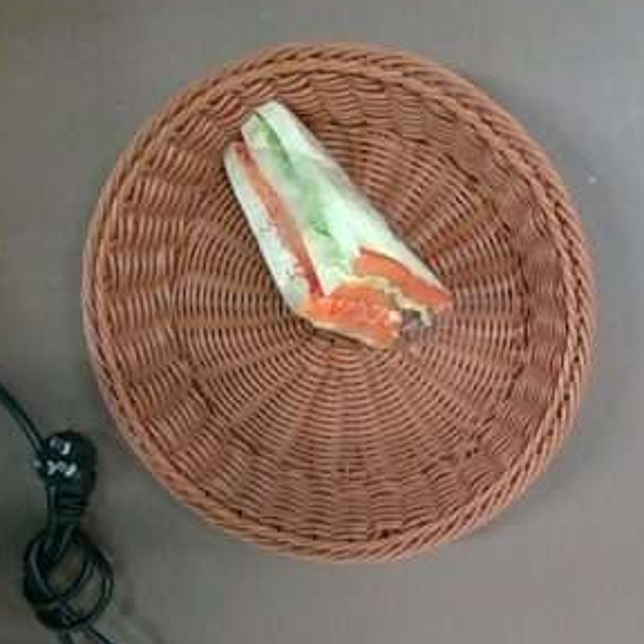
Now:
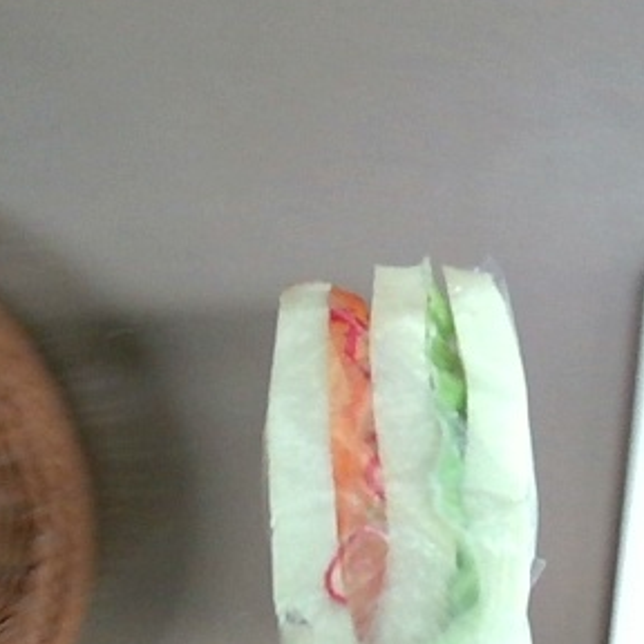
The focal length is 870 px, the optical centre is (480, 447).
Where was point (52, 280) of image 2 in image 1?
[547, 139]
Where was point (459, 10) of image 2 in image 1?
out of view
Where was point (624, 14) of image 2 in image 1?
out of view
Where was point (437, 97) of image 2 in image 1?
out of view
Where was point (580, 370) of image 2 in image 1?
out of view
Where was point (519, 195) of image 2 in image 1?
out of view
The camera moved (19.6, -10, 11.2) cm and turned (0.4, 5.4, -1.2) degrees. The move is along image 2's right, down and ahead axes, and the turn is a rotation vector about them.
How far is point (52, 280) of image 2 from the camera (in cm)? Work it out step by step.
In image 1: (547, 139)
Lens distortion: small
Without the rotation = (547, 139) rotated by (-0.4, -5.4, 1.2) degrees = (471, 147)
Shift in x = 471 − 52 = 419 px
Pixels from centre = 471 − 480 = -9 px
Depth = (focal length × move right − pixels from centre × move ahead) / shift = (870 × 19.6 − (-9) × 11.2) / 419 = (17052 − (-100.8)) / 419 = 17152.8 / 419 = 40.9 cm
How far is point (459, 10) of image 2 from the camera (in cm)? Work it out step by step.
In image 1: out of view, so can't triangulate
Depth ≈ 38.7 cm
